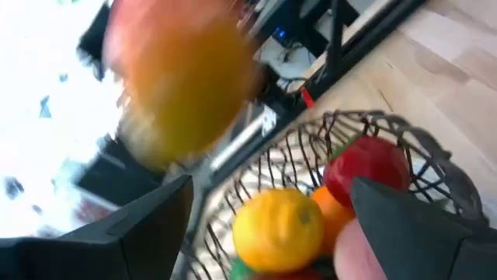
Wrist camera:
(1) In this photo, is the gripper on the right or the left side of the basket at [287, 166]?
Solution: Left.
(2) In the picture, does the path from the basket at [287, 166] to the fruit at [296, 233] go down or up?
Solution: Down.
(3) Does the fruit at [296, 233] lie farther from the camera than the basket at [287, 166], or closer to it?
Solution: Closer.
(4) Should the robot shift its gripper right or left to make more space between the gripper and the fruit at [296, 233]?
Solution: Left.
